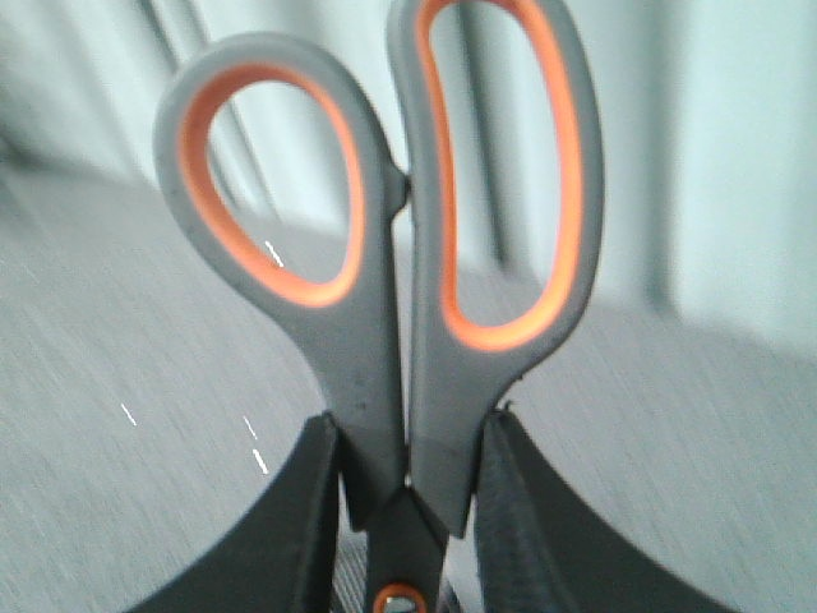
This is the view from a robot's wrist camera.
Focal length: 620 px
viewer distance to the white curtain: 15 in.
